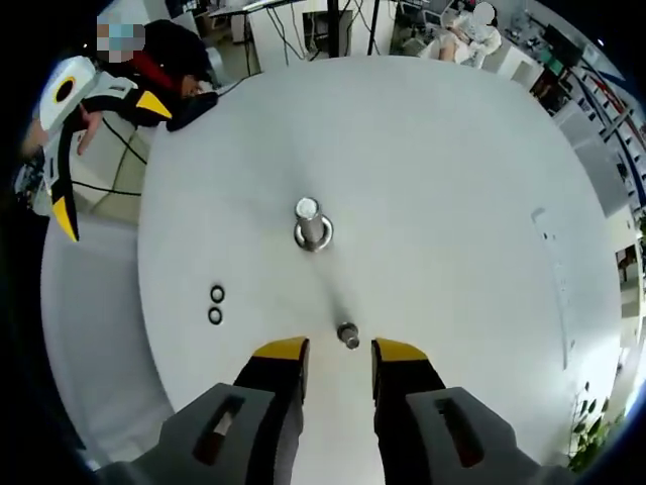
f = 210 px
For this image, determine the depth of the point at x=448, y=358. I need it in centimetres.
17.7
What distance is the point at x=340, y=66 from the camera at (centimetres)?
31.0
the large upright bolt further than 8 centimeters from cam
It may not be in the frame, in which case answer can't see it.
yes
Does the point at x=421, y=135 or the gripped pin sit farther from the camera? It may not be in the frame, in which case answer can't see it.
can't see it
